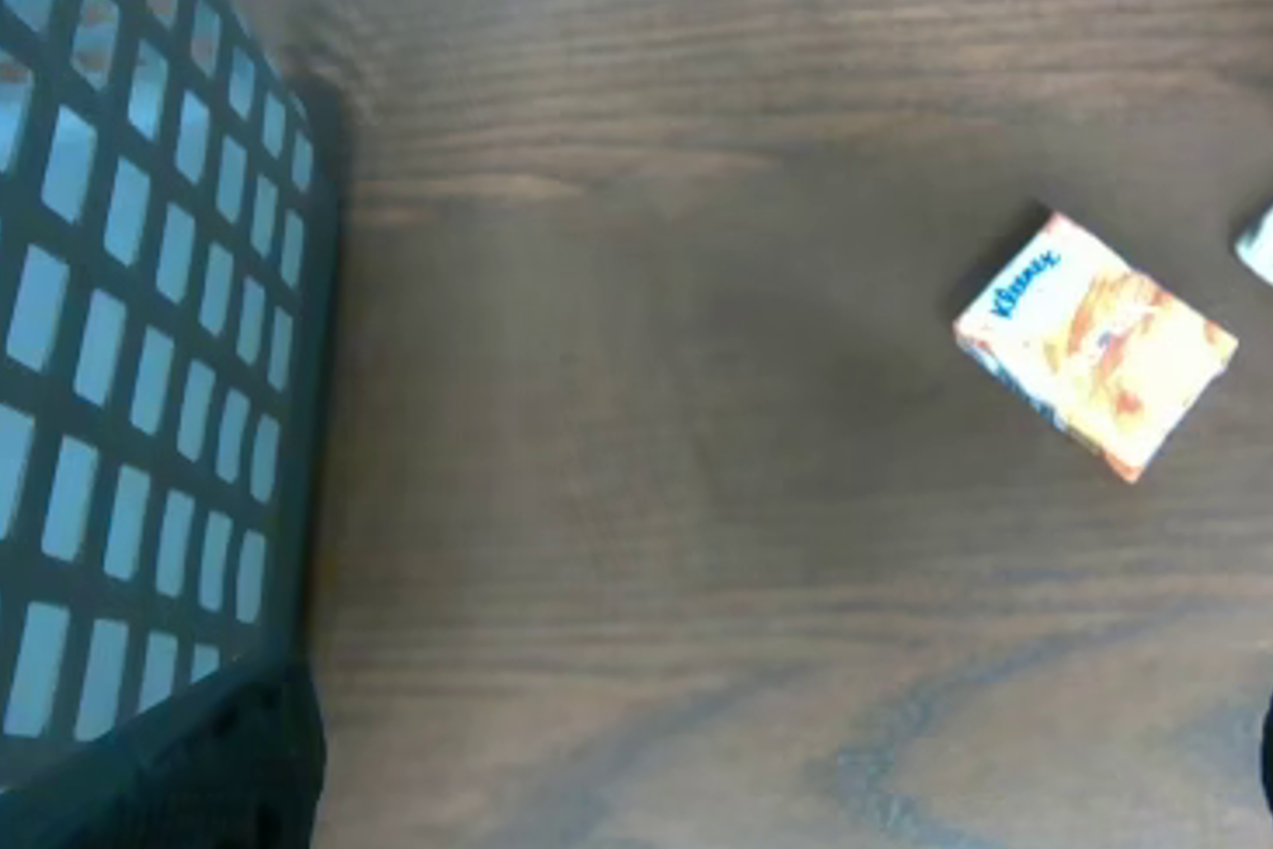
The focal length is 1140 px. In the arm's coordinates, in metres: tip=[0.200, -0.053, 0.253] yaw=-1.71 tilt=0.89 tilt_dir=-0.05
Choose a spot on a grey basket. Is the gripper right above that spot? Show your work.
Grey basket: pixel (5, 182)
Where the gripper would land: (877, 791)
Gap right in the image: about -0.176 m
Gap up in the image: about 0.113 m
Image right, in the arm's axes = (cos(yaw), sin(yaw)) = (cos(-1.71), sin(-1.71)) = (-0.139, -0.990)
Image up, in the arm's axes = (-sin(yaw), cos(yaw)) = (0.990, -0.139)
Move = gap right * image right + gap up * image up = -0.176 * (-0.139, -0.990) + 0.113 * (0.990, -0.139) = (0.136, 0.159) m
New position = tip + move = (0.200, -0.053) + (0.136, 0.159) = (0.336, 0.106) m
Distance to move = sqrt(0.136^2 + 0.159^2) = 0.209 m
Lined up (within 0.02 m)? 0.209 >= 0.02, so no
